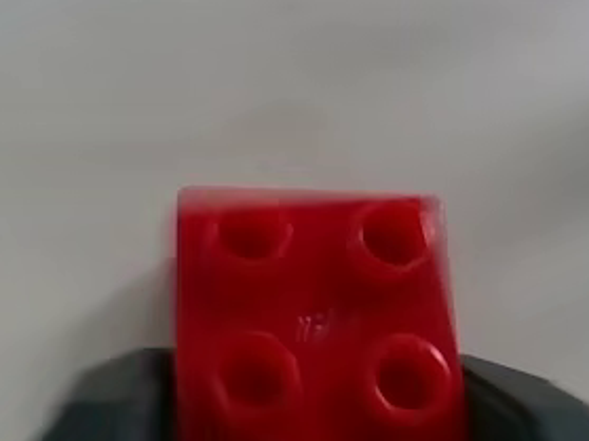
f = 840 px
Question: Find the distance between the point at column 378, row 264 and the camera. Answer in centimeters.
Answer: Close to 9.5cm.

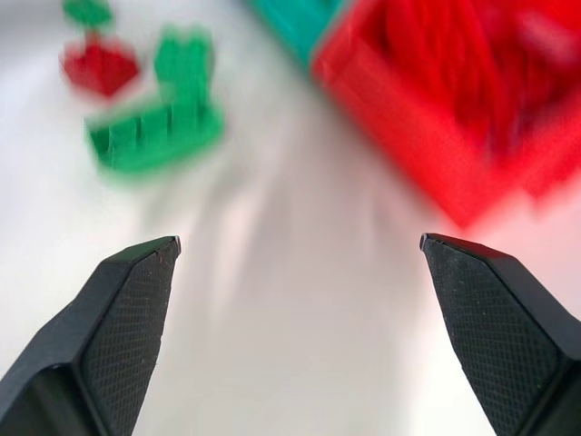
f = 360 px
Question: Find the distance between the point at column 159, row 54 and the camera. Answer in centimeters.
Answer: Close to 21.6cm.

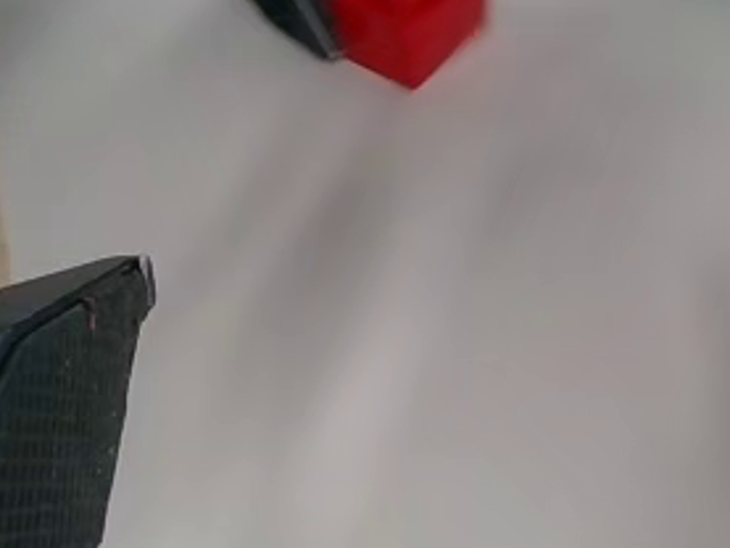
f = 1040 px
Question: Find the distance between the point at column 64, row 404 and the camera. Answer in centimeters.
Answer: Close to 8.4cm.

